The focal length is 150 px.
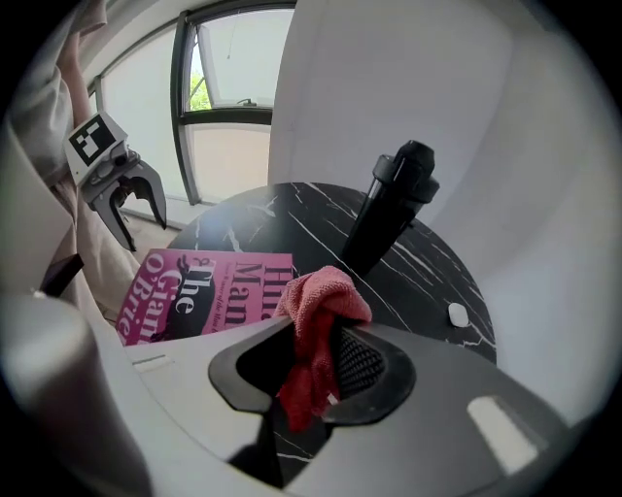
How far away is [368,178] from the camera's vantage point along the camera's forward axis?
2.236 feet

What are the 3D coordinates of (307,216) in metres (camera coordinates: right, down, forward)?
(-0.011, -0.071, 0.356)

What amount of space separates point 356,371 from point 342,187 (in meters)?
0.550

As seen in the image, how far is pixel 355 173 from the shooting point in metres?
0.677

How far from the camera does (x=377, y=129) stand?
1.716ft

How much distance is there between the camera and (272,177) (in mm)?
740

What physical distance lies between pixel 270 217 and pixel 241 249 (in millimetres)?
111

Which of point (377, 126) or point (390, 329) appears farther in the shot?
point (377, 126)

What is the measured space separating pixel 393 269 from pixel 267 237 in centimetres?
27.0

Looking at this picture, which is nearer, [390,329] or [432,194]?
[390,329]

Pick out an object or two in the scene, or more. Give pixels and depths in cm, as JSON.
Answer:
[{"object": "bunched red cloth", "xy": [322, 306], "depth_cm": 9.1}]

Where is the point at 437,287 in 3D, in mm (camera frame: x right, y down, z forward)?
(291, 98, 275)

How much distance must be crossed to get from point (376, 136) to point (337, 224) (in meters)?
0.531

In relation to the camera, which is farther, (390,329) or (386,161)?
(386,161)

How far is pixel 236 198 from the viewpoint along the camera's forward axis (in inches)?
14.22

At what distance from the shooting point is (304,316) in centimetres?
8.9

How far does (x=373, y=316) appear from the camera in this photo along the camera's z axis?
21.1cm

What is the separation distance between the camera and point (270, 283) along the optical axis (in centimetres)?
18.7
